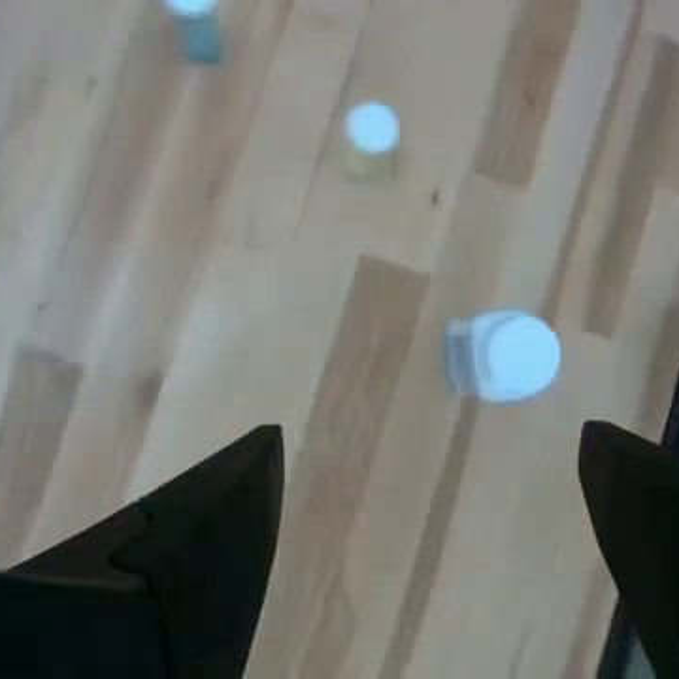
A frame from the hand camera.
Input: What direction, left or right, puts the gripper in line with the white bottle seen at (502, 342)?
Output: The white bottle seen at (502, 342) lies to the gripper's right.
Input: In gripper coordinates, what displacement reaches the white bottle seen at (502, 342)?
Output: In the end effector's own frame, reaching the white bottle seen at (502, 342) takes a move of 5.3 cm right, 4.8 cm down and 19.4 cm forward.
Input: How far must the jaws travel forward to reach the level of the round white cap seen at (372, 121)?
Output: In the pointing direction, the distance still to close between the jaws and the round white cap seen at (372, 121) is 24.6 cm.
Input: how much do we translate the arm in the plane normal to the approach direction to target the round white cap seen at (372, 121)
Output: The end effector points straight at the round white cap seen at (372, 121) after shifting 1.3 cm left and 5.7 cm up.
